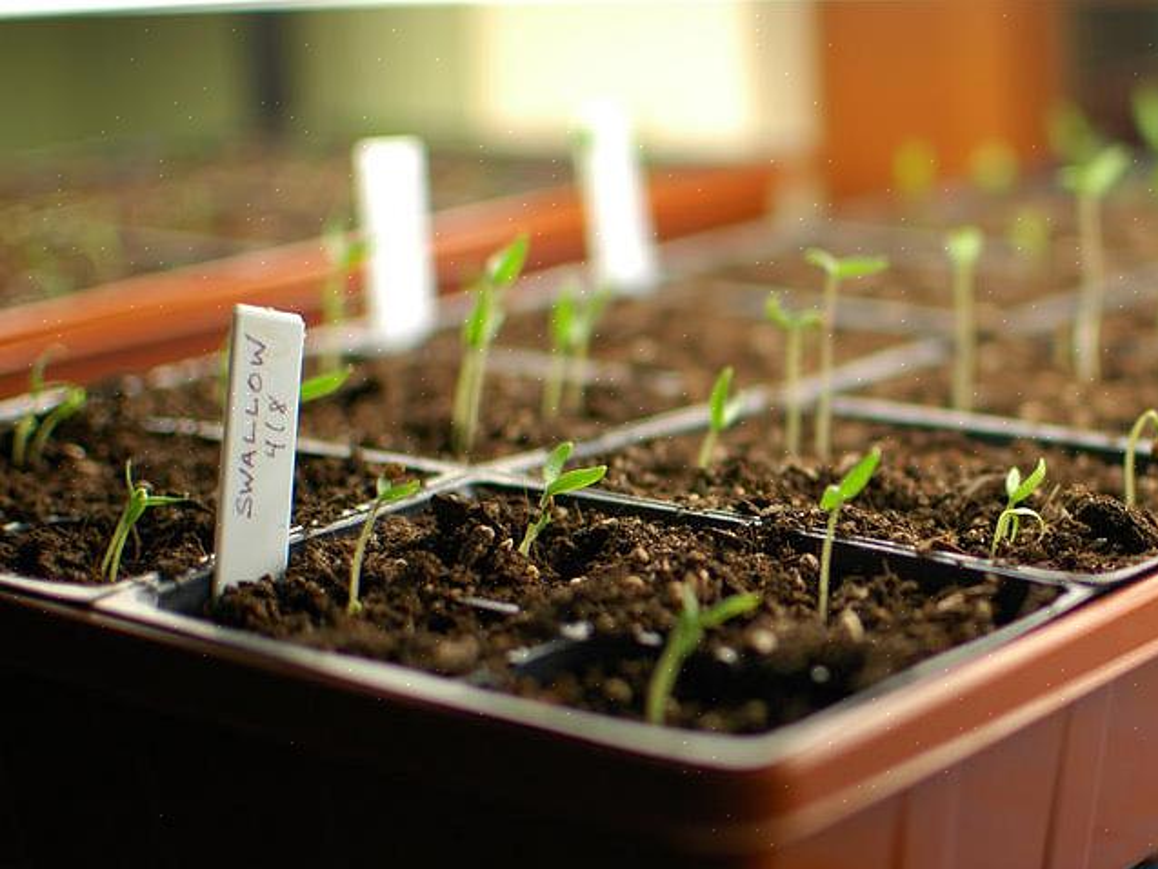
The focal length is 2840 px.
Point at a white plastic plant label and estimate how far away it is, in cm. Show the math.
Location: (259, 444)
Endpoints: (248, 579), (269, 309)
Apparent size = √((269 - 248)² + (579 - 309)²) = 271 px
Real size ≈ 5.0 cm
Distance = focal length · real size / apparent size = 2840 · 5.0 / 271 = 52.4 cm
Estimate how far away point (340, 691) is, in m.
0.48
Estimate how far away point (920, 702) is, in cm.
46.8
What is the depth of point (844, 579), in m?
0.56
